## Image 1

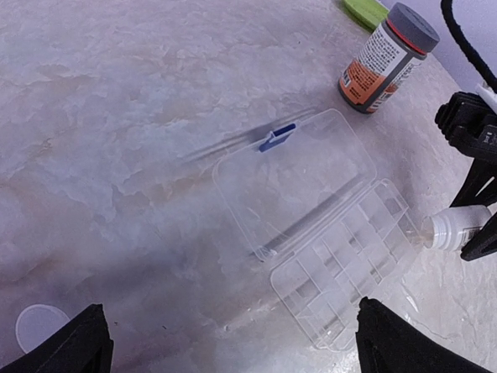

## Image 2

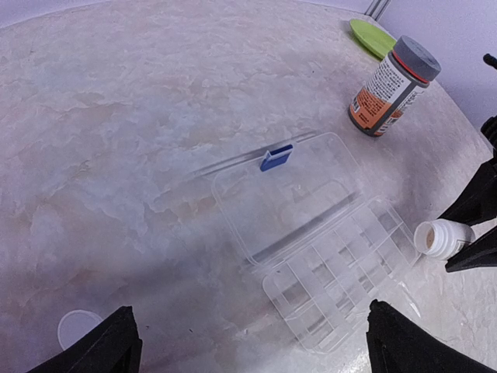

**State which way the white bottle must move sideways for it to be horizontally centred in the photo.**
left

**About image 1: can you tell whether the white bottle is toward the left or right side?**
right

